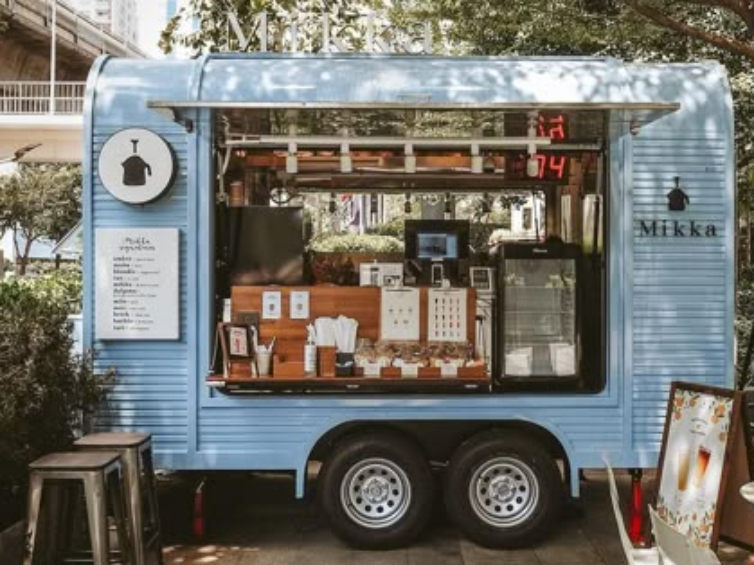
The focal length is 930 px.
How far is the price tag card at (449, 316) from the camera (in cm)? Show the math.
Endpoints: (447, 288), (447, 343)
True size ≈ 35.9 cm
Size in pixels = 343 - 288 = 55 px
Distance from the camera = focal length · true size / size in pixels = 930 · 35.9 / 55 = 607.0 cm
